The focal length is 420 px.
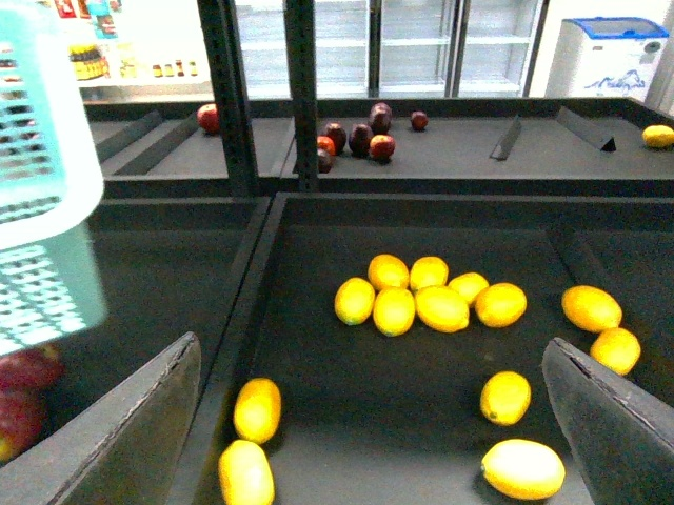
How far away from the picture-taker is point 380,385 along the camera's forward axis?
586 mm

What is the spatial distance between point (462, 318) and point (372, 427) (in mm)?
226

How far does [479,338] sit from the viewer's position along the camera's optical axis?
0.655 m

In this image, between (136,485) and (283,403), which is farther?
(283,403)

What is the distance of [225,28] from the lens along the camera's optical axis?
74.8 centimetres

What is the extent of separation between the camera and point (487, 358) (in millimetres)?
620

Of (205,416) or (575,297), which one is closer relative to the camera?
(205,416)

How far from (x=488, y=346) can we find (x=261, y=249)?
418 millimetres

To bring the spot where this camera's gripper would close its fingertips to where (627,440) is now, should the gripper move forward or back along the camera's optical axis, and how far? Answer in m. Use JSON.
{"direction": "back", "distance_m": 0.025}

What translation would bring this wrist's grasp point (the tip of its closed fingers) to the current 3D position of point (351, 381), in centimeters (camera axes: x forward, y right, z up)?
(49.2, 1.1, -15.3)

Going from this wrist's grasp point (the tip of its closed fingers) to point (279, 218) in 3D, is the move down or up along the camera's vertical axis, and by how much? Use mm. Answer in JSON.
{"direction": "up", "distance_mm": 103}

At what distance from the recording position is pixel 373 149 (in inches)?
47.87

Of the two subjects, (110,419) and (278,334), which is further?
(278,334)

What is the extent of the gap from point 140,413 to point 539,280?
80.1 cm

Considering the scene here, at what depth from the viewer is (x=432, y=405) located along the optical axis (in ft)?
1.825

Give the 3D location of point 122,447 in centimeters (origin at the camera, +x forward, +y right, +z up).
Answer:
(6.9, -3.6, -3.2)

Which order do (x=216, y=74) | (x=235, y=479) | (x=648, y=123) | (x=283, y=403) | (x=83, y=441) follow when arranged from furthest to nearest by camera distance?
(x=648, y=123), (x=216, y=74), (x=283, y=403), (x=235, y=479), (x=83, y=441)

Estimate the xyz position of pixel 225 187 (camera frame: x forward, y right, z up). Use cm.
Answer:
(99.6, -26.5, 16.6)

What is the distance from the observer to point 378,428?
53.1 centimetres

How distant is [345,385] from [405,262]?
313 millimetres

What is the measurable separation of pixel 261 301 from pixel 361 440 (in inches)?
10.89

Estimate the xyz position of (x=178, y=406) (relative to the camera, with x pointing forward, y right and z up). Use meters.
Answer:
(0.087, -0.033, -0.031)

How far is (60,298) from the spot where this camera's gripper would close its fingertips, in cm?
39.1

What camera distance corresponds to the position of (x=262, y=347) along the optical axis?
0.646m

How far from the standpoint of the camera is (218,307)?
2.077 ft

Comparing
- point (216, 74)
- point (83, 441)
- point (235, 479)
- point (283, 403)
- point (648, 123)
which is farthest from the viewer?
point (648, 123)

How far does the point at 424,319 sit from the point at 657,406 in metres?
0.604
